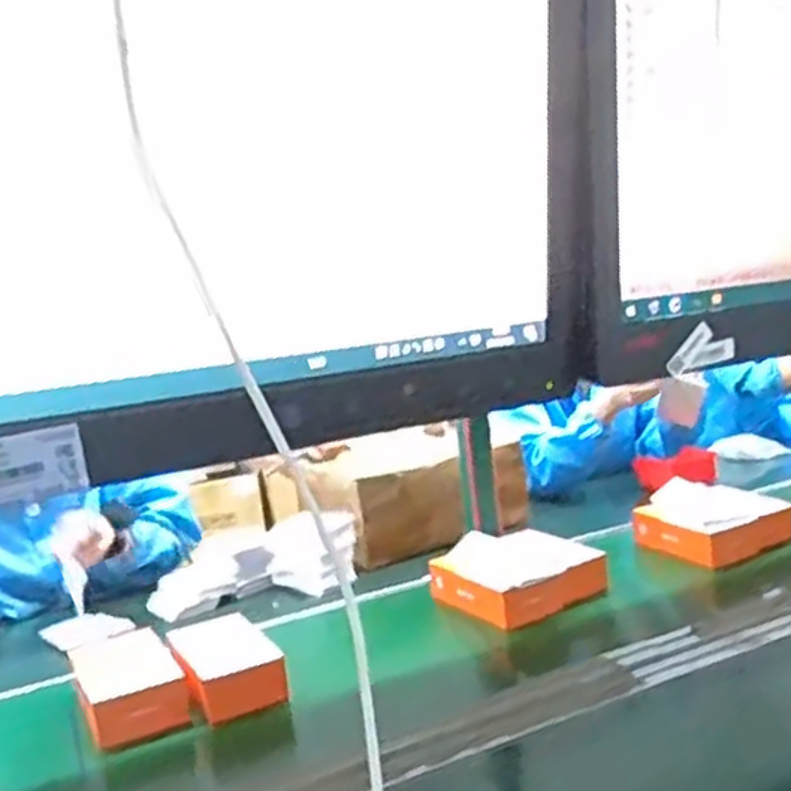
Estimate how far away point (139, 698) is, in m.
1.090
